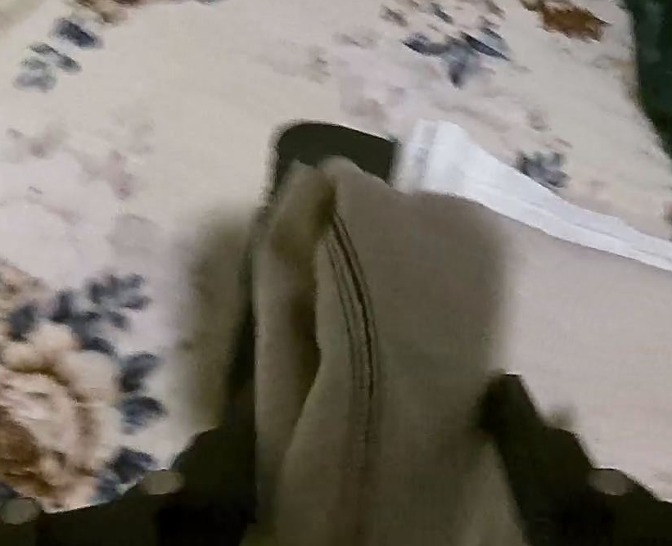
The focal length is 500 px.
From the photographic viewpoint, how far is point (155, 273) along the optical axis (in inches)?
12.26

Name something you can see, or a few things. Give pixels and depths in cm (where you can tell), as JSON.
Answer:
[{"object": "soft floral bedspread", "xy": [50, 106], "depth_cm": 33.0}, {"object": "white cloth", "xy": [542, 197]}, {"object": "beige garment", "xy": [624, 353]}]

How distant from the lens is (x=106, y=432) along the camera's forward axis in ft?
0.889

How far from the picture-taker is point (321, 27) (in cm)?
41.4

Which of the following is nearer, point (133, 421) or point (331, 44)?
point (133, 421)

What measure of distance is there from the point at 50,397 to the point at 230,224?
6.51 inches

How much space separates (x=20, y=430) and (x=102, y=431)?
5.6 centimetres

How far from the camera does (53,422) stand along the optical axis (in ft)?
0.865

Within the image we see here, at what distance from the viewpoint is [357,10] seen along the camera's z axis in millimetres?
433

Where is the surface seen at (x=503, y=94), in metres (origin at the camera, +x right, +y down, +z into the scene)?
(0.159, -0.171, 0.441)

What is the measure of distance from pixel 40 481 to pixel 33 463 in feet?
0.038

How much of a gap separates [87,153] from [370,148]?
0.736ft

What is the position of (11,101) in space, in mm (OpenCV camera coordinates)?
(-262, -130, 323)

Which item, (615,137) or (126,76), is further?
(615,137)

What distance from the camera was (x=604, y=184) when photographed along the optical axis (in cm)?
43.7

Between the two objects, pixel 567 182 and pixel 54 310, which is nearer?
pixel 54 310

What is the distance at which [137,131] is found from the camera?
341 millimetres

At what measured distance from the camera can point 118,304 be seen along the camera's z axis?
0.981 feet
